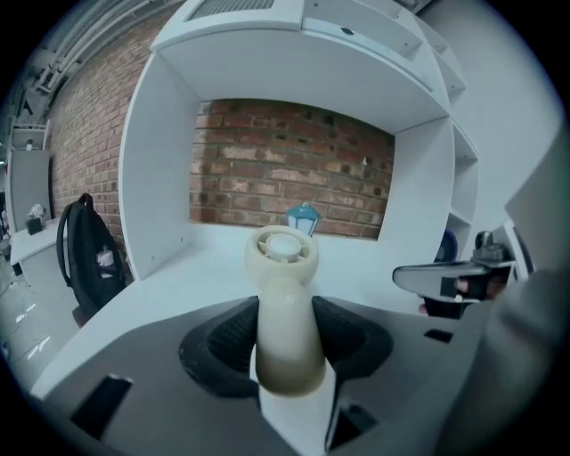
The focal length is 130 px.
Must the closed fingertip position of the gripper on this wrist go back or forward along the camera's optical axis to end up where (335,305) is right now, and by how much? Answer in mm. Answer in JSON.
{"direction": "back", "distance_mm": 30}

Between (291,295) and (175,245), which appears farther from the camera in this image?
(175,245)

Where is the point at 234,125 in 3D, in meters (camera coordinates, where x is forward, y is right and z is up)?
(0.406, -0.189, 0.383)

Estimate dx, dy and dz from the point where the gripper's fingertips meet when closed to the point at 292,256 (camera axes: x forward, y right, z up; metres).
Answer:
(0.004, -0.002, 0.029)

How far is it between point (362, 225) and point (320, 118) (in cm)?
47.8

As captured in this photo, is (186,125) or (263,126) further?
(263,126)

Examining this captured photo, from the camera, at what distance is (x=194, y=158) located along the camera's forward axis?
42.5 centimetres

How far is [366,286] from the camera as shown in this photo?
333 mm

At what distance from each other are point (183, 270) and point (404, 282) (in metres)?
0.444

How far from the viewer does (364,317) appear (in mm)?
59

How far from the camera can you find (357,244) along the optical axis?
0.478 m

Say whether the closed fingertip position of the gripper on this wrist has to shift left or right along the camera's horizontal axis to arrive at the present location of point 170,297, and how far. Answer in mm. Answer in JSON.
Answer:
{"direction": "left", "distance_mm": 239}

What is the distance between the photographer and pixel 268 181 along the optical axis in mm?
475

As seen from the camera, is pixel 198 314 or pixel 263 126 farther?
pixel 263 126

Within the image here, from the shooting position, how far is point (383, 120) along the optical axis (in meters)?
0.323

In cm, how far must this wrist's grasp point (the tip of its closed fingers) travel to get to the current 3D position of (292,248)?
3.7

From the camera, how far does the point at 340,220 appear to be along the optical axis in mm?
542

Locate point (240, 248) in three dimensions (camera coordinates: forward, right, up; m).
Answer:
(0.445, -0.158, -0.069)

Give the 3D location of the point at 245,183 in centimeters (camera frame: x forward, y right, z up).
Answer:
(47.0, -15.0, 16.9)

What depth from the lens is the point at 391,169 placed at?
498mm

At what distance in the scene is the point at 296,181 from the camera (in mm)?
484

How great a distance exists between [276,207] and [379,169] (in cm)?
48.2

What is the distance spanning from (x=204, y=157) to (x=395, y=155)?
717 mm

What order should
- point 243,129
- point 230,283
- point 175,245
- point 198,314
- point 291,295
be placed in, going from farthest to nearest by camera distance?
point 243,129 > point 175,245 > point 230,283 > point 291,295 > point 198,314

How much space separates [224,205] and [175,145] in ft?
0.866

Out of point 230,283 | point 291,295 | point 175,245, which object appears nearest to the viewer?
point 291,295

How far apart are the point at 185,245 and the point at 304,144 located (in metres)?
0.556
